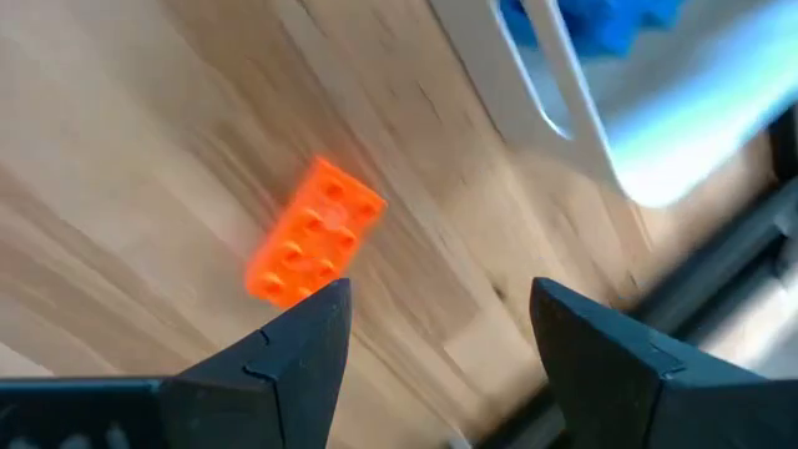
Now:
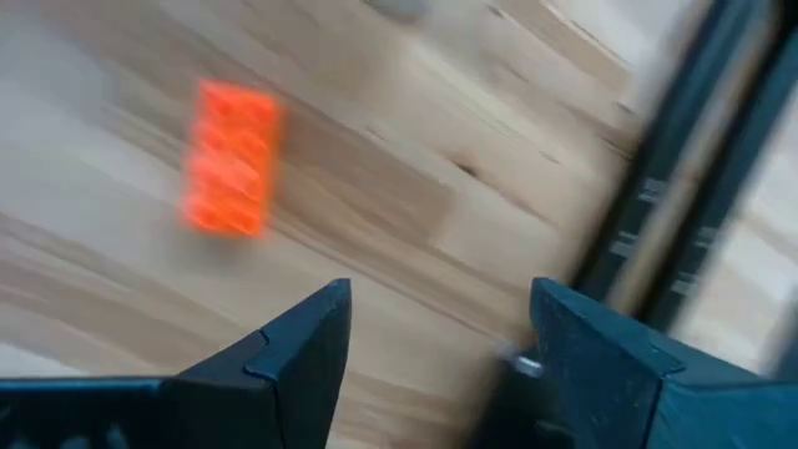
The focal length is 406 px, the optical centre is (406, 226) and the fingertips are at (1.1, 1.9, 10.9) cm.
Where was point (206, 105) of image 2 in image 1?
[315, 178]
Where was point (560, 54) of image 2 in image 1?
[609, 217]
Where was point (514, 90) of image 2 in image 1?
[565, 236]
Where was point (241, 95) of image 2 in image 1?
[351, 181]
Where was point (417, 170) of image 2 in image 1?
[460, 280]
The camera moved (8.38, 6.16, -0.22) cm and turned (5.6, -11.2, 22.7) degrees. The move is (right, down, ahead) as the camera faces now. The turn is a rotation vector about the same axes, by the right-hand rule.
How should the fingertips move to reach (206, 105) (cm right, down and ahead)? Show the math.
Same point in image 1: (315, 178)
Lens distortion: small
Without the rotation = (315, 178) rotated by (-5.6, 11.2, -22.7) degrees = (391, 240)
Parallax in x = 391 − 206 = 185 px
Pixels from centre = 391 − 406 = -15 px
Depth = (focal length × move right − pixels from centre × move ahead) / parallax = (406 × 8.38 − (-15) × (-0.22)) / 185 = (3402.28 − 3.3) / 185 = 3398.98 / 185 = 18.4 cm
Right of the camera = (x − centre x) × depth / focal length = (206 − 406) × 18.4 / 406 = -9.1 cm
Down from the camera = (y − centre y) × depth / focal length = (105 − 226) × 18.4 / 406 = -5.5 cm
Offset = (right, down, depth) − fingertips = (-9.1, -5.5, 18.4) − (1.1, 1.9, 10.9) = (-10.2, -7.4, 7.5) cm
Would the fingertips close on that exact spot? no
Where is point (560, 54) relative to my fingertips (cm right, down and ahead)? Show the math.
Same point in image 1: (609, 217)
Lens distortion: small
Without the rotation = (609, 217) rotated by (-5.6, 11.2, -22.7) degrees = (702, 153)
Parallax in x = 702 − 560 = 142 px
Pixels from centre = 702 − 406 = 296 px
Depth = (focal length × move right − pixels from centre × move ahead) / parallax = (406 × 8.38 − 296 × (-0.22)) / 142 = (3402.28 − (-65.12)) / 142 = 3467.4 / 142 = 24.4 cm
Right of the camera = (x − centre x) × depth / focal length = (560 − 406) × 24.4 / 406 = 9.3 cm
Down from the camera = (y − centre y) × depth / focal length = (54 − 226) × 24.4 / 406 = -10.3 cm
Offset = (right, down, depth) − fingertips = (9.3, -10.3, 24.4) − (1.1, 1.9, 10.9) = (8.2, -12.2, 13.5) cm
Would the fingertips close on that exact spot? no
